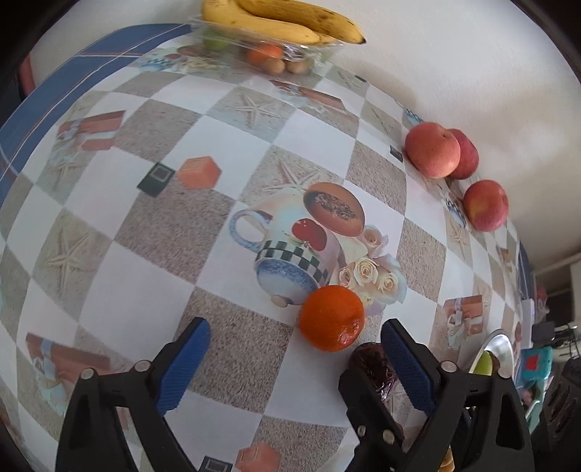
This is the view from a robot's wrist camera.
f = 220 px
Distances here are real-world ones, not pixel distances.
line length the spot at pixel (116,173) to the spot at pixel (198,274): 102 millimeters
line length the spot at pixel (436,393) to the spot at pixel (334,381): 86 millimeters
line length the spot at pixel (163,139) to the spot at pixel (399,241): 212 millimeters
